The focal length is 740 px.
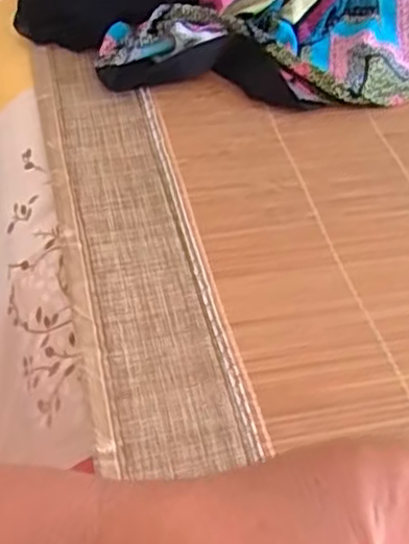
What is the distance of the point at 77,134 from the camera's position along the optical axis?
1.239 ft

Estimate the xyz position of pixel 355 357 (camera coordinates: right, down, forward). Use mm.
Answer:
(61, 35, 308)

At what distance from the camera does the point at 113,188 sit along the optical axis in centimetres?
35.7

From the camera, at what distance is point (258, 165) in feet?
1.238

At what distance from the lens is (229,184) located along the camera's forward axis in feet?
1.208

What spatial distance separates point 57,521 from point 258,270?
172mm

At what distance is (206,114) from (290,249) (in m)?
0.099

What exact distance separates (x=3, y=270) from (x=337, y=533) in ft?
0.812

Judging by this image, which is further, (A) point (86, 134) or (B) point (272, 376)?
(A) point (86, 134)

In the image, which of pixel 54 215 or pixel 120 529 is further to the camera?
pixel 54 215

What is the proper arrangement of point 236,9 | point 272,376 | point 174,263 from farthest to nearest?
point 236,9 > point 174,263 > point 272,376

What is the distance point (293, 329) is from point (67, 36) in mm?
231

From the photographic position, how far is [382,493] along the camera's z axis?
7.36 inches

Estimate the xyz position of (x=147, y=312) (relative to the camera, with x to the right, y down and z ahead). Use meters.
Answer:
(-0.024, 0.017, 0.314)

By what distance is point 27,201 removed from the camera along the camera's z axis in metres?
0.373

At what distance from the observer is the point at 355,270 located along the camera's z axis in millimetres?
341

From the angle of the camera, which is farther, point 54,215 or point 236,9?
point 236,9

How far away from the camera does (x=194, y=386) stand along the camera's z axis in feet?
0.951

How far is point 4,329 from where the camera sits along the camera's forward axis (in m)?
0.370

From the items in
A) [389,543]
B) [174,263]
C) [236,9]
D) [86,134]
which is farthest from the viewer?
[236,9]

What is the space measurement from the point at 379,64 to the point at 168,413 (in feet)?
0.806

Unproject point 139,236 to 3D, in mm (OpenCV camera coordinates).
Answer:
(-30, -17, 342)

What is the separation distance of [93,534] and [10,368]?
179mm
